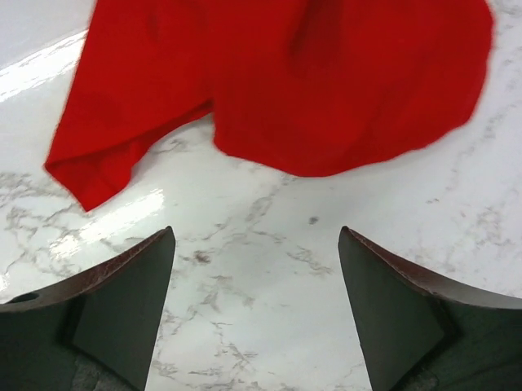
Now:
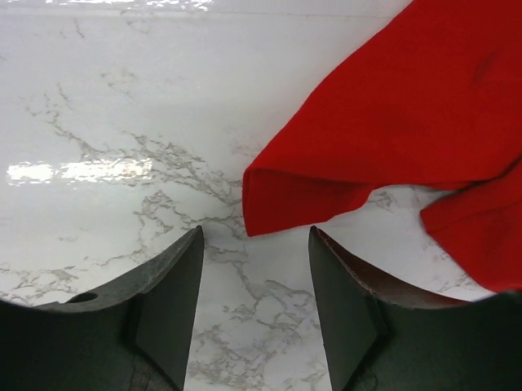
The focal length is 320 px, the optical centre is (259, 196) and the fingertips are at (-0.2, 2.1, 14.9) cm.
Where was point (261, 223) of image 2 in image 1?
[90, 200]
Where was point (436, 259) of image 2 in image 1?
[253, 171]
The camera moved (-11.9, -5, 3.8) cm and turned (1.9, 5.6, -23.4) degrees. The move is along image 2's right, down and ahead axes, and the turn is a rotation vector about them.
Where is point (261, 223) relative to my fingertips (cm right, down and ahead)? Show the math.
Match in image 1: (90, 200)
Lens distortion: small
With the camera's turn undone = (90, 200) rotated by (-1.9, -5.6, 23.4) degrees = (60, 133)
Shift in x = 60 - 261 = -201 px
Pixels from centre = 60 - 259 = -199 px
Depth = (focal length · move right - pixels from centre · move ahead) / shift = (320 · (-11.9) - (-199) · 3.8) / (-201) = (-3808 - (-756.2)) / (-201) = -3051.8 / (-201) = 15.2 cm
Right of the camera = (x - centre x) · depth / focal length = (261 - 259) · 15.2 / 320 = 0.1 cm
Down from the camera = (y - centre y) · depth / focal length = (223 - 196) · 15.2 / 320 = 1.3 cm
From the fingertips = (right, down, depth) - fingertips = (0.1, 1.3, 15.2) - (-0.2, 2.1, 14.9) = (0.3, -0.8, 0.3) cm
Would the fingertips close on that exact spot? maybe
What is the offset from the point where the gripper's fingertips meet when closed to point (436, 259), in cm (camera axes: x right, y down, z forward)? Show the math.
Match in image 1: (253, 171)
Lens distortion: small
With the camera's turn undone = (253, 171) rotated by (-1.9, -5.6, 23.4) degrees = (231, 175)
Shift in x = 231 - 436 = -205 px
Pixels from centre = 231 - 259 = -28 px
Depth = (focal length · move right - pixels from centre · move ahead) / shift = (320 · (-11.9) - (-28) · 3.8) / (-205) = (-3808 - (-106.4)) / (-205) = -3701.6 / (-205) = 18.1 cm
Right of the camera ≈ 10.2 cm
Down from the camera ≈ 3.6 cm
From the fingertips = (right, down, depth) - fingertips = (10.2, 3.6, 18.1) - (-0.2, 2.1, 14.9) = (10.4, 1.5, 3.2) cm
Would the fingertips close on that exact spot? no
